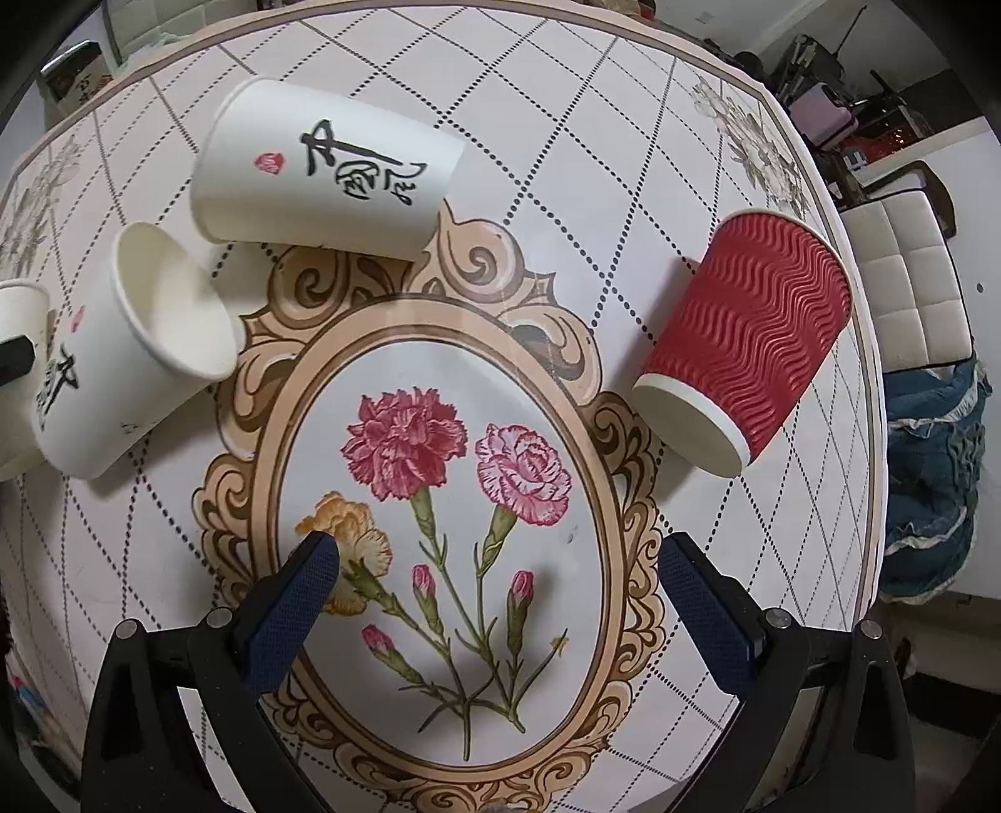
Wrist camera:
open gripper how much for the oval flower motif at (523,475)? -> approximately 34 millimeters
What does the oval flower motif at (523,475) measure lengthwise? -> approximately 47 millimeters
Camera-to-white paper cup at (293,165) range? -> approximately 86 millimeters
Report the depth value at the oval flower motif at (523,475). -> approximately 162 millimeters
